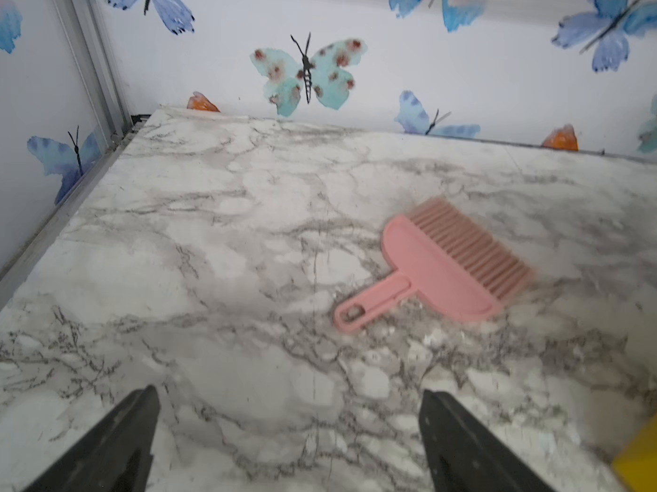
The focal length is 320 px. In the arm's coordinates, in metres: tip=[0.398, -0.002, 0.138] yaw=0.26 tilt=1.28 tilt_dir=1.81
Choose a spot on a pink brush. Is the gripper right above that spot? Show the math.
Pink brush: pixel (446, 268)
Spot straight below the gripper: (271, 487)
Offset right in the image ≈ 0.151 m
Offset up in the image ≈ 0.147 m
Image right, in the arm's axes = (cos(yaw), sin(yaw)) = (cos(0.26), sin(0.26)) = (0.966, 0.257)
Image up, in the arm's axes = (-sin(yaw), cos(yaw)) = (-0.257, 0.966)
Move = offset right * image right + offset up * image up = 0.151 * (0.966, 0.257) + 0.147 * (-0.257, 0.966) = (0.108, 0.181) m
New position = tip + move = (0.398, -0.002) + (0.108, 0.181) = (0.506, 0.179) m
Distance to move = sqrt(0.108^2 + 0.181^2) = 0.211 m
Lined up (within 0.02 m)? 0.211 >= 0.02, so no
